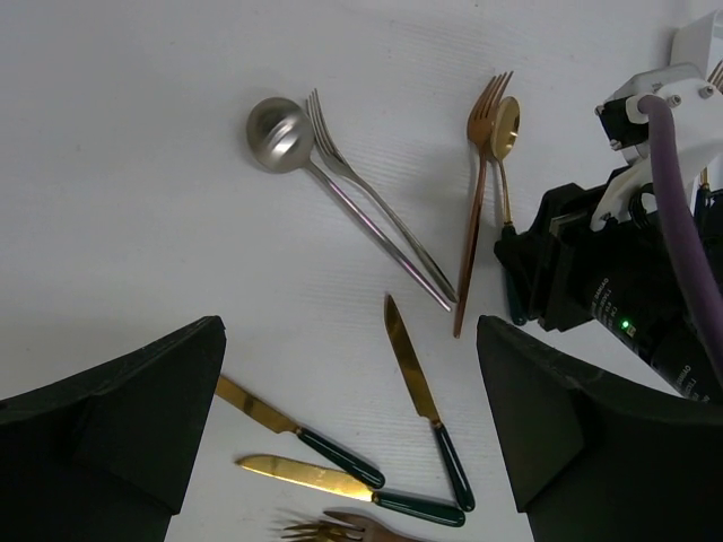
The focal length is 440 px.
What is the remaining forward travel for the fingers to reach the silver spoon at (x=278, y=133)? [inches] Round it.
7 in
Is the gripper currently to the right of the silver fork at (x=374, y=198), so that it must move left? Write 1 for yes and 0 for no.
0
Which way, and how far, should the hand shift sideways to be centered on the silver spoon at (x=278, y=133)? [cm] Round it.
5 cm left
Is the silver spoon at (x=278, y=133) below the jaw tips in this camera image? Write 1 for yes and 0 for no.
0
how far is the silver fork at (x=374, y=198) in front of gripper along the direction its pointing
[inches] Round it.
7 in
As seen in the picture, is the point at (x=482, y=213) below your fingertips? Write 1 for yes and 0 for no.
0
